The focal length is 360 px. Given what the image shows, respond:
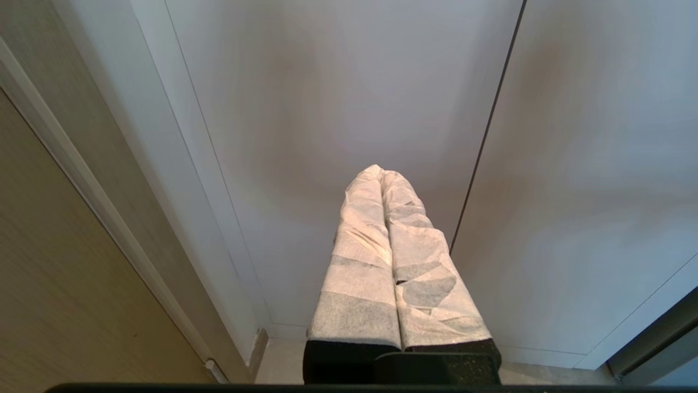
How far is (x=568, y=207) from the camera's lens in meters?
0.653

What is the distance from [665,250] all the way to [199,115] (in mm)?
926

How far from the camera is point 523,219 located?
682 mm

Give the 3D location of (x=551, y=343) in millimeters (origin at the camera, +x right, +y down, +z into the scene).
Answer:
(588, 415, 1025)

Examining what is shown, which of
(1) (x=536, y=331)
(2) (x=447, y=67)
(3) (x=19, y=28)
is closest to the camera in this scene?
(3) (x=19, y=28)

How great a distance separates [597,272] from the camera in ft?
2.549

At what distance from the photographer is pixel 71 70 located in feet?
1.239

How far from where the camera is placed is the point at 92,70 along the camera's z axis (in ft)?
1.328

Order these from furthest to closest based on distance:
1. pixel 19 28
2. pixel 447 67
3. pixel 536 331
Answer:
pixel 536 331 > pixel 447 67 > pixel 19 28

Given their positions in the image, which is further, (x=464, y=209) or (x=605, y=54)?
(x=464, y=209)

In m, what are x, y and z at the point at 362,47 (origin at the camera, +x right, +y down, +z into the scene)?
(0.017, -0.208, 0.479)

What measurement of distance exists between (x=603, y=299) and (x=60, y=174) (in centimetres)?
107.7

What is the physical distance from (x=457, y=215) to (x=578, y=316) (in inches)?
20.56

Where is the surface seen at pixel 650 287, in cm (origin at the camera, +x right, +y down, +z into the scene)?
(69.1, 19.9, 80.6)

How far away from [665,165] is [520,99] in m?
0.287

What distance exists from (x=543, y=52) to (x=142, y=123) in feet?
1.833

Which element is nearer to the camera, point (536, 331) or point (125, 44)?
point (125, 44)

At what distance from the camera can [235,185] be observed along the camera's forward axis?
0.673m

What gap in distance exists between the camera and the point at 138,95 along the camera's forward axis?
1.593ft

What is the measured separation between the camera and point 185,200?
621 millimetres

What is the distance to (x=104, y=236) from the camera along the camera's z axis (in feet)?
1.474

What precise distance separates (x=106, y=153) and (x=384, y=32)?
383 millimetres
